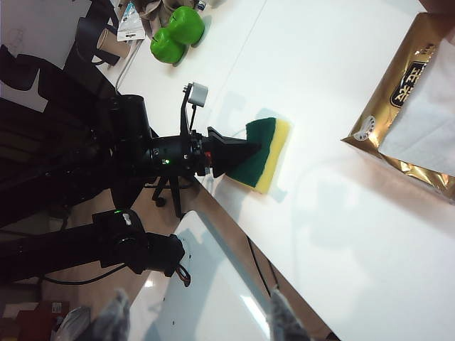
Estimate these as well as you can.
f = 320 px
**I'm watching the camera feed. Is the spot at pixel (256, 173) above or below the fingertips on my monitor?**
Above.

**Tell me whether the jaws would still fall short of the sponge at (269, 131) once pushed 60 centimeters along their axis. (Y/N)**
N.

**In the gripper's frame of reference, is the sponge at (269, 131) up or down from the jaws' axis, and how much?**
11.7 centimeters down.

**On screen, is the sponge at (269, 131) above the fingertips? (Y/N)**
Y.

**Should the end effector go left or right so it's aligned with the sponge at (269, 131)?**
right

